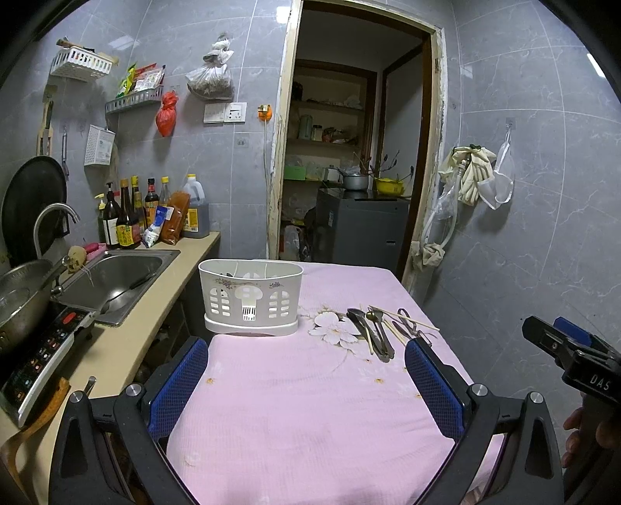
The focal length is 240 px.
The camera sees the counter at <128, 334> at a depth of 36.2 cm.
The camera is separated from the pink-covered table at <311, 408> by 30.1 cm.
Of the steel sink at <117, 280> and the open doorway at <357, 155>, nearest the camera position is the steel sink.
